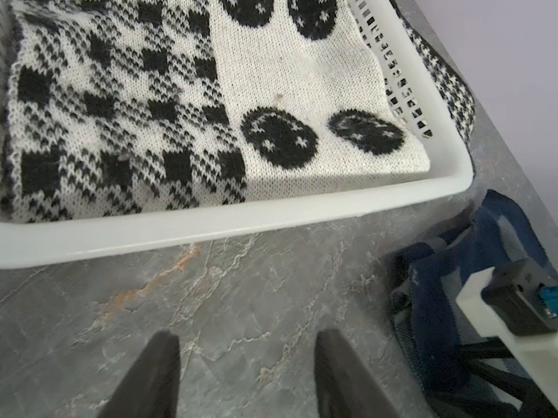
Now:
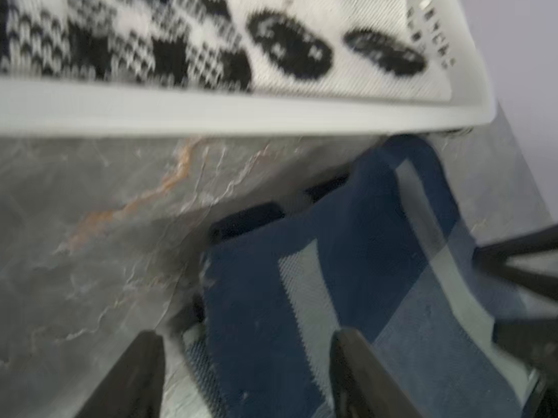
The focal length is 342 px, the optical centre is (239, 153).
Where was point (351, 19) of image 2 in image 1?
[336, 102]
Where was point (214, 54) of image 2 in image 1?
[213, 156]
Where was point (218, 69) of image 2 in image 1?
[216, 169]
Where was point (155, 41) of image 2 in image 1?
[165, 154]
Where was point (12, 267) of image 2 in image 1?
[57, 343]
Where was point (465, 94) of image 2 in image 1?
[442, 164]
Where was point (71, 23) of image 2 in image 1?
[103, 153]
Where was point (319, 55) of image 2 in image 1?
[305, 142]
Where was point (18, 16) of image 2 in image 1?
[66, 157]
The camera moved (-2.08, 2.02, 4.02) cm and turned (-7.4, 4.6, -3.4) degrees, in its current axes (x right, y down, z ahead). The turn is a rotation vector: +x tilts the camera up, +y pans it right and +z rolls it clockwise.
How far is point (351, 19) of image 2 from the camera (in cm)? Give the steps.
Same point in image 1: (336, 102)
Lens distortion: small, but non-square pixels can throw off triangulation
Depth by eye ≈ 27.0 cm
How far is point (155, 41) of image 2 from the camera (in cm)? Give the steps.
Same point in image 1: (165, 154)
Lens distortion: small, but non-square pixels can throw off triangulation
Depth by eye ≈ 16.3 cm
